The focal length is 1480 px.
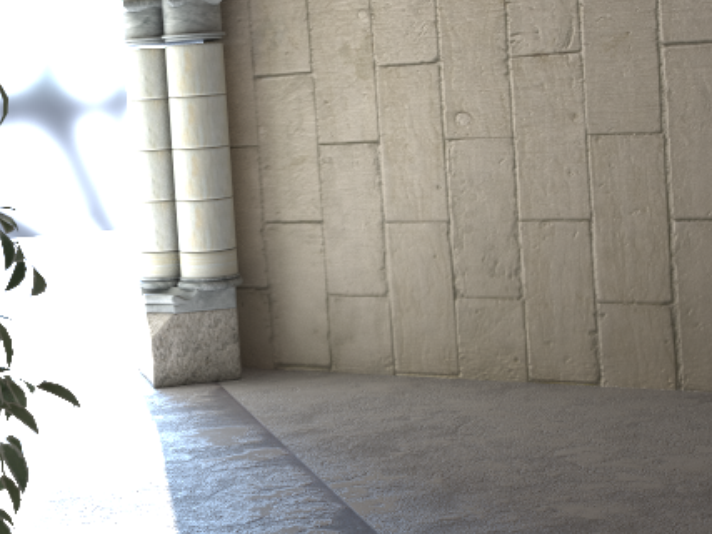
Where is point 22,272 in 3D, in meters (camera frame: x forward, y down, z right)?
(2.20, 0.01, -0.50)

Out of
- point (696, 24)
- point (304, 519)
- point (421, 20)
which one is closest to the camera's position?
point (304, 519)

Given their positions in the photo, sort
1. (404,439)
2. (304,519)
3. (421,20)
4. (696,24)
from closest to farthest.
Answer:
(304,519)
(404,439)
(696,24)
(421,20)

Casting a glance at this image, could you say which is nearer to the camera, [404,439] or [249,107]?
[404,439]

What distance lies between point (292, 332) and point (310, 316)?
13 centimetres

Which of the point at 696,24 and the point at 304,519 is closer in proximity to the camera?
the point at 304,519

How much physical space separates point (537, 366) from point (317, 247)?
113 cm

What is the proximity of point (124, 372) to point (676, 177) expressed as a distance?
8.95 ft

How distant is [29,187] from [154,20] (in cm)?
197

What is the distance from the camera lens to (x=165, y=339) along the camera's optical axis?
21.5 feet

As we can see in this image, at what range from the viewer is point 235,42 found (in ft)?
22.2

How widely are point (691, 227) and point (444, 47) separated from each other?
4.15ft

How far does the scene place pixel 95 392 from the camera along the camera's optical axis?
21.4 ft

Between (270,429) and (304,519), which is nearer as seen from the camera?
(304,519)

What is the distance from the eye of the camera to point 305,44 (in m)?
6.59

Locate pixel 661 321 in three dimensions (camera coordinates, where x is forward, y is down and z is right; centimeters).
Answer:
(599, 21, 120)

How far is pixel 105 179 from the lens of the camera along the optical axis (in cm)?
829

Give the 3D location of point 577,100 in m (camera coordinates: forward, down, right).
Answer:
(6.03, -0.67, 0.89)

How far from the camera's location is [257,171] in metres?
6.79

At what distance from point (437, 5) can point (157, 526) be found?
2.79m

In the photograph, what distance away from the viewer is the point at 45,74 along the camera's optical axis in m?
8.14

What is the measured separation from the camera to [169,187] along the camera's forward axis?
6.66 metres

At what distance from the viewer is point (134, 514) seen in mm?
4565
